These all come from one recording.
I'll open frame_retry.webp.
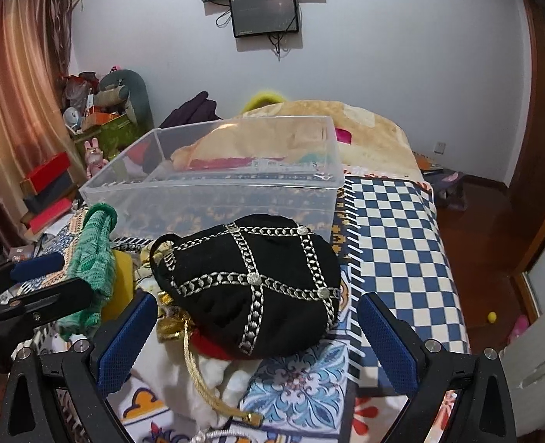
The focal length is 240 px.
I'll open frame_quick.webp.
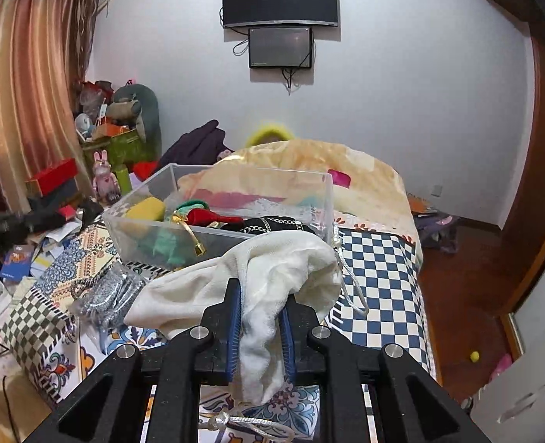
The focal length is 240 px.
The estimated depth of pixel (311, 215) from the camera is 35 cm.
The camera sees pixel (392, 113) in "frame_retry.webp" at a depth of 135 cm.
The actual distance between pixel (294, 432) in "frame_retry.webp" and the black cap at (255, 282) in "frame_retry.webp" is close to 10 cm.
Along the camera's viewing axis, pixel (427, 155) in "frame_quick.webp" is 141 cm out.
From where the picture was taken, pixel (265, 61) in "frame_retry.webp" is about 128 cm away.
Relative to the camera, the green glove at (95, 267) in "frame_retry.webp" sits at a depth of 12 cm.
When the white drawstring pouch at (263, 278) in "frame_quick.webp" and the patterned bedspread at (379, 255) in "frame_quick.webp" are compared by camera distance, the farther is the patterned bedspread.
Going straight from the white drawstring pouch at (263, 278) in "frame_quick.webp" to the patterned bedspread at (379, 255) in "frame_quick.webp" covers 23 cm.
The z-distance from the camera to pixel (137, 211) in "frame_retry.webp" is 20 cm.
